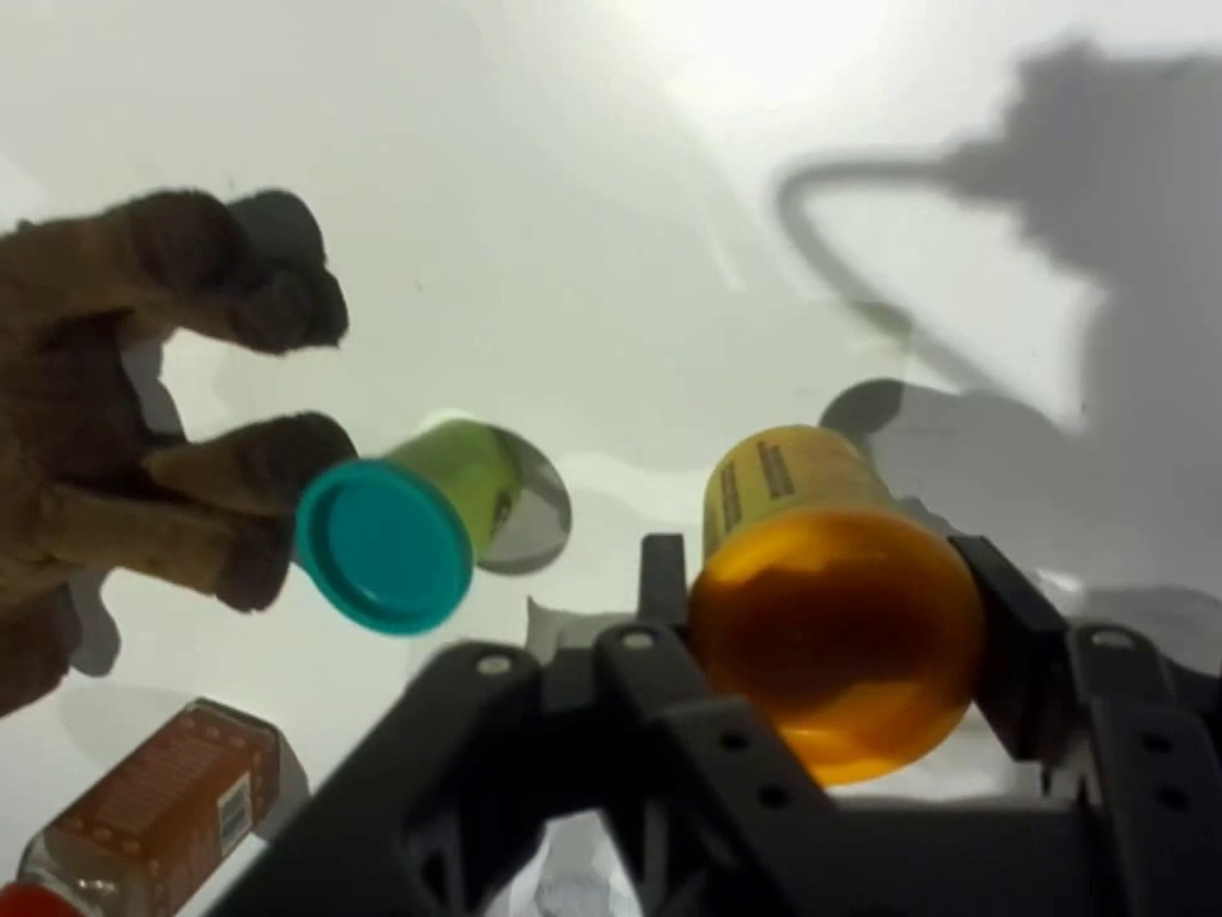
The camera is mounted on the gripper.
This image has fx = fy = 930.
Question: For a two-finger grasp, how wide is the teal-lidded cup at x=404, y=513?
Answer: Maybe 5 cm.

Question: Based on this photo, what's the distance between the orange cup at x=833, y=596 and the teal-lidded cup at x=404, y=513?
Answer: 14 cm or so.

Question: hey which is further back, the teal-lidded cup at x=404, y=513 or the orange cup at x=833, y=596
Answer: The teal-lidded cup, it's more distant.

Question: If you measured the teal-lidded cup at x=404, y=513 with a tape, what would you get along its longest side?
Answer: 7 cm end to end.

